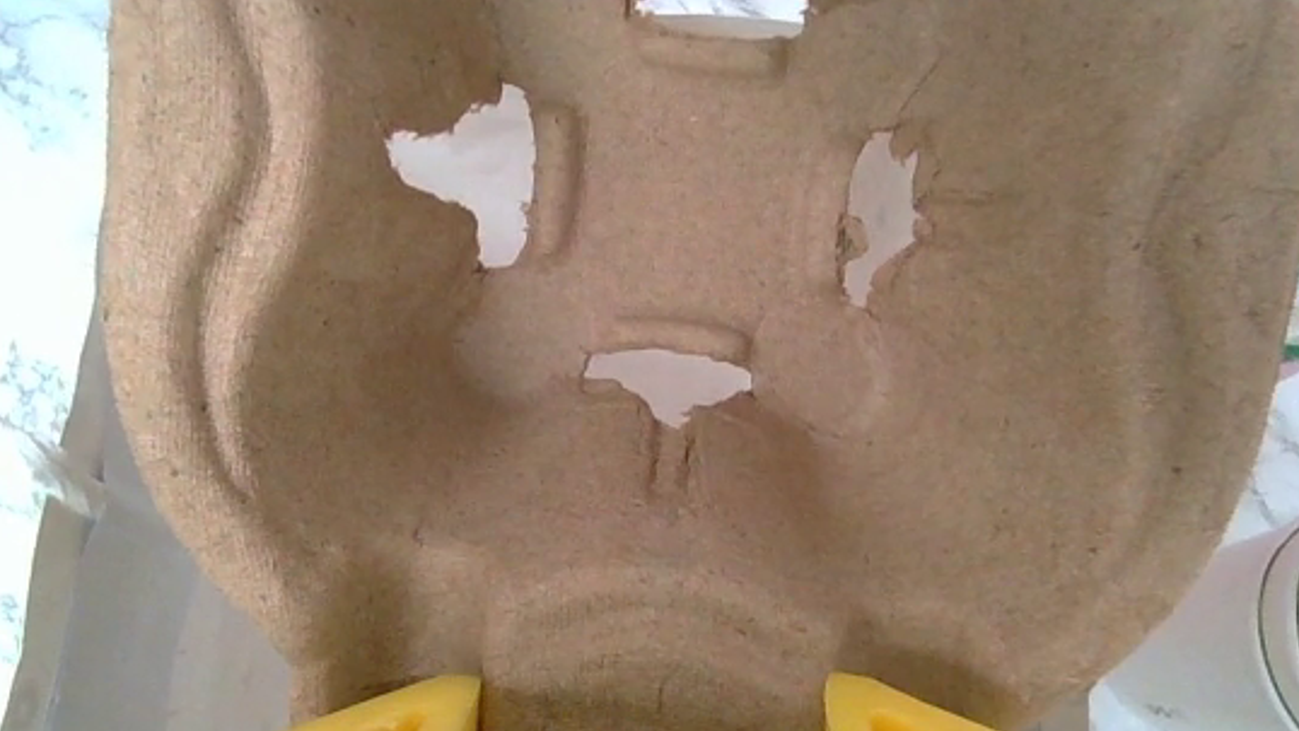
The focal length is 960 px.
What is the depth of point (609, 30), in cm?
10.6
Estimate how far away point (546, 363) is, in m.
0.12
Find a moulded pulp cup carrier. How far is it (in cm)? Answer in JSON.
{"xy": [715, 261], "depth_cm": 11.4}
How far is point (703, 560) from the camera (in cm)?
9.2
